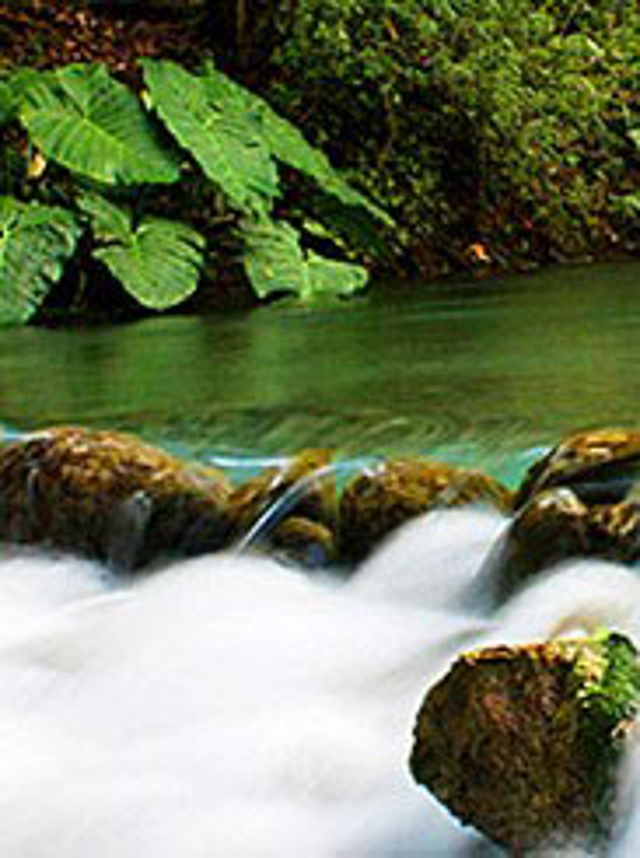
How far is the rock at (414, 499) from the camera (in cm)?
395.8
